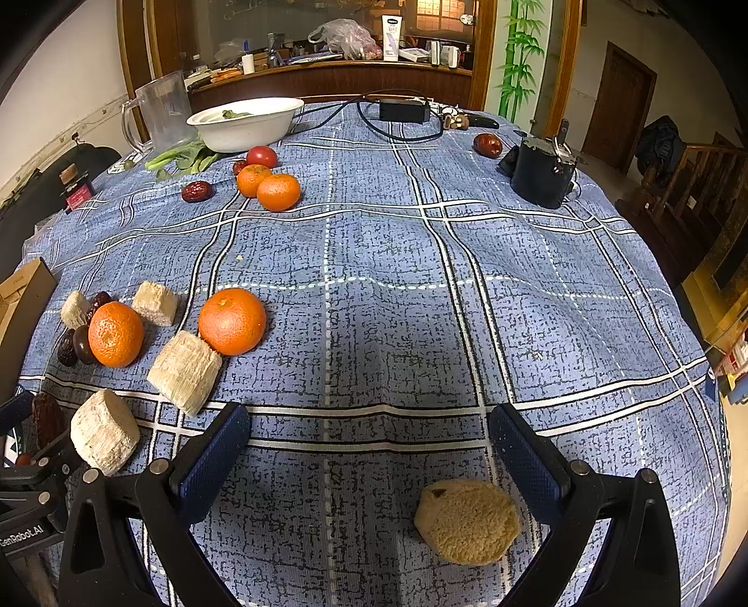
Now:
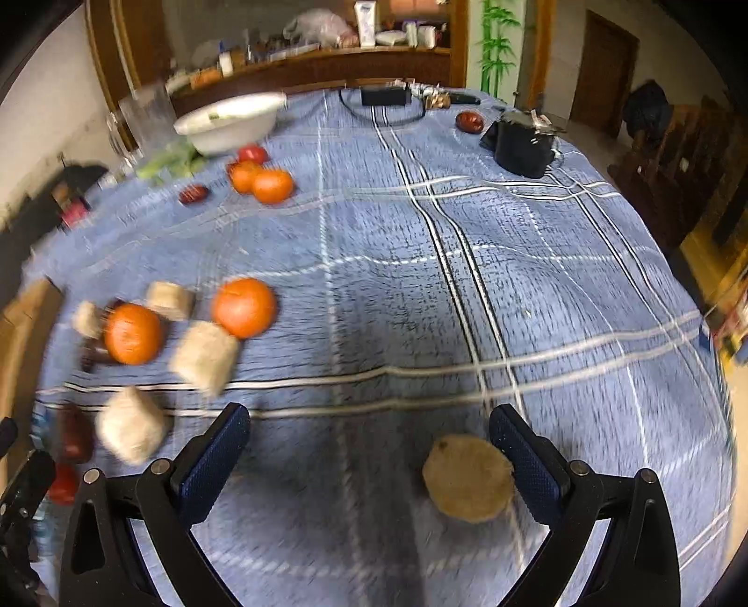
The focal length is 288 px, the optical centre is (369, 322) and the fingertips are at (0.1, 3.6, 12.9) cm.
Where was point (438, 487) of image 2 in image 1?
[432, 533]
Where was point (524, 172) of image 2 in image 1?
[541, 202]
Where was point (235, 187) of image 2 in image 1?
[240, 189]
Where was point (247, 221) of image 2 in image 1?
[248, 226]
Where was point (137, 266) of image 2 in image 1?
[130, 261]
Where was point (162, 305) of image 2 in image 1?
[147, 307]
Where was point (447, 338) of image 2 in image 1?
[452, 376]
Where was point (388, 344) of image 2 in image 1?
[386, 379]
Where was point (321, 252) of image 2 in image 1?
[322, 268]
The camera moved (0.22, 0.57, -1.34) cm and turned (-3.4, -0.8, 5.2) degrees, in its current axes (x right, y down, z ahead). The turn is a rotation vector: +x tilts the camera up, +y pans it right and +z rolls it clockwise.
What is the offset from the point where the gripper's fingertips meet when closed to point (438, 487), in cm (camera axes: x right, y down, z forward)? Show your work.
Match in image 1: (432, 533)
Lens distortion: too large to triangulate
Depth ≈ 9.2 cm
Right of the camera ≈ 2.6 cm
Down from the camera ≈ 6.2 cm
From the fingertips = (right, down, depth) - fingertips = (2.6, 6.2, 9.2) - (0.1, 3.6, 12.9) = (2.5, 2.6, -3.7) cm
Would closing now pinch that exact spot? maybe
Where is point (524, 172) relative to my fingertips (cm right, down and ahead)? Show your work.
Match in image 1: (541, 202)
Lens distortion: too large to triangulate
Depth ≈ 21.7 cm
Right of the camera ≈ 14.8 cm
Down from the camera ≈ -14.3 cm
From the fingertips = (right, down, depth) - fingertips = (14.8, -14.3, 21.7) - (0.1, 3.6, 12.9) = (14.7, -17.9, 8.8) cm
Would closing now pinch that exact spot? no
